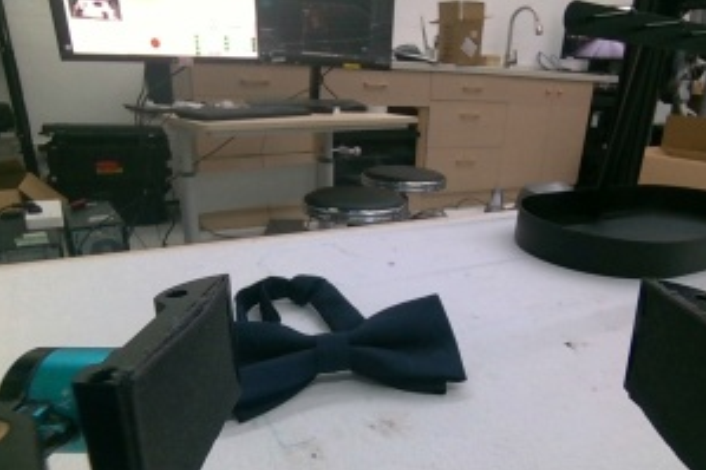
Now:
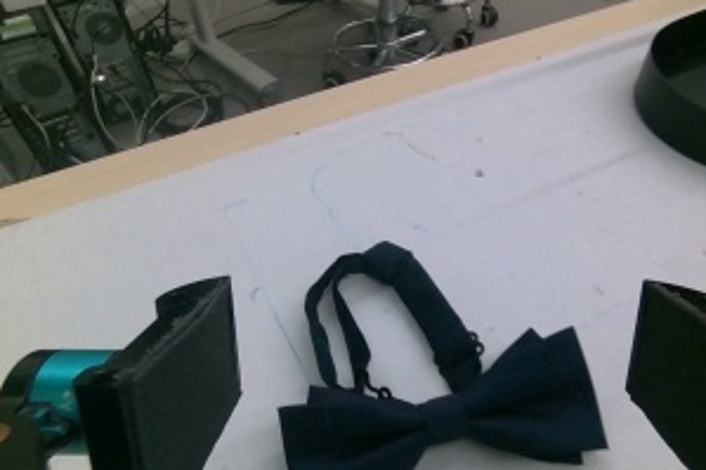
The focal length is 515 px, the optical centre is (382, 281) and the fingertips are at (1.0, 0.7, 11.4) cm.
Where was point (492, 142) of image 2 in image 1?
[404, 251]
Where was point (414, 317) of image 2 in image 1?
[322, 317]
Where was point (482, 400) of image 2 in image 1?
[363, 333]
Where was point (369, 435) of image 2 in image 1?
[270, 349]
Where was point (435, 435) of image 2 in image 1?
[322, 352]
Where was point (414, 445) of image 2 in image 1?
[304, 358]
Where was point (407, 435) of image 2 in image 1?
[300, 351]
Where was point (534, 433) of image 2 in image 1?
[405, 361]
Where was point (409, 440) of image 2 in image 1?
[301, 354]
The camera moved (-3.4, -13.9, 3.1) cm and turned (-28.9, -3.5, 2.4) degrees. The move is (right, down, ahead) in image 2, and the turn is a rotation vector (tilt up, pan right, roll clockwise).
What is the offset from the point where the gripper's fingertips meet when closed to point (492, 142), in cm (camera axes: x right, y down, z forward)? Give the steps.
In image 1: (404, 251)
Lens distortion: small
Corrected for the turn = (404, 251) rotated by (28.9, 3.5, -2.4) degrees = (435, -47)
Disparity in y = -47 - 142 = -189 px
Pixels from centre = -47 - 281 = -328 px
Depth = (focal length * move down - pixels from centre * move ahead) / disparity = (515 * (-13.9) - (-328) * 3.1) / (-189) = (-7158.5 - (-1016.8)) / (-189) = -6141.7 / (-189) = 32.5 cm
Right of the camera = (x - centre x) * depth / focal length = (492 - 382) * 32.5 / 515 = 6.9 cm
Down from the camera = (y - centre y) * depth / focal length = (142 - 281) * 32.5 / 515 = -8.8 cm
Offset = (right, down, depth) - fingertips = (6.9, -8.8, 32.5) - (1.0, 0.7, 11.4) = (5.9, -9.5, 21.1) cm
Between the fingers? no
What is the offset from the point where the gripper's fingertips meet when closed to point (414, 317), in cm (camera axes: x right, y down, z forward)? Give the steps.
In image 1: (322, 317)
Lens distortion: small
Corrected for the turn = (322, 317) rotated by (28.9, 3.5, -2.4) degrees = (346, 45)
Disparity in y = 45 - 317 = -272 px
Pixels from centre = 45 - 281 = -236 px
Depth = (focal length * move down - pixels from centre * move ahead) / disparity = (515 * (-13.9) - (-236) * 3.1) / (-272) = (-7158.5 - (-731.6)) / (-272) = -6426.9 / (-272) = 23.6 cm
Right of the camera = (x - centre x) * depth / focal length = (414 - 382) * 23.6 / 515 = 1.5 cm
Down from the camera = (y - centre y) * depth / focal length = (317 - 281) * 23.6 / 515 = 1.6 cm
Offset = (right, down, depth) - fingertips = (1.5, 1.6, 23.6) - (1.0, 0.7, 11.4) = (0.5, 0.9, 12.2) cm
Between the fingers? no
